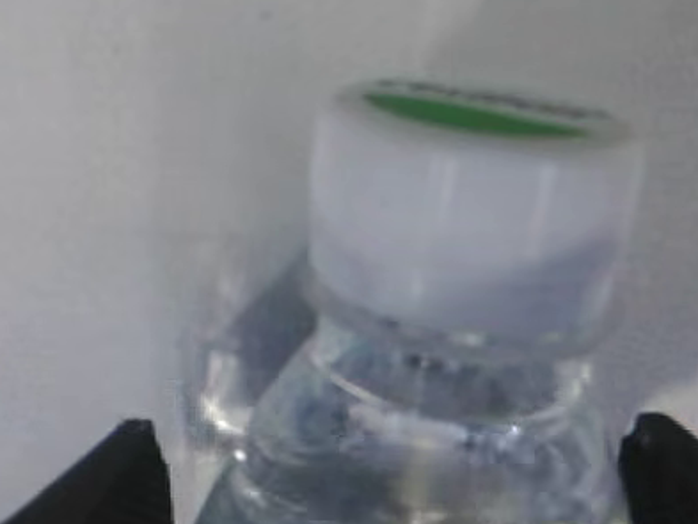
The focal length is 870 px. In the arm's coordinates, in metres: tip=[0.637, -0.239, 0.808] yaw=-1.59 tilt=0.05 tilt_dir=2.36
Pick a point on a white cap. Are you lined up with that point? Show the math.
White cap: pixel (464, 222)
Spot straight below the gripper: (387, 442)
Error right in the picture ~ 0.009 m
Error up in the picture ~ 0.035 m
Picture right, in the arm's axes = (cos(yaw), sin(yaw)) = (cos(-1.59), sin(-1.59)) = (-0.019, -1.000)
Picture up, in the arm's axes = (-sin(yaw), cos(yaw)) = (1.000, -0.019)
Move = error right * picture right + error up * picture up = 0.009 * (-0.019, -1.000) + 0.035 * (1.000, -0.019) = (0.035, -0.010) m
Goal = tip + move = (0.637, -0.239) + (0.035, -0.010) = (0.672, -0.249) m
Distance to move = sqrt(0.035**2 + (-0.010)**2) = 0.036 m
Lined up (within 0.02 m)? 0.036 >= 0.02, so no
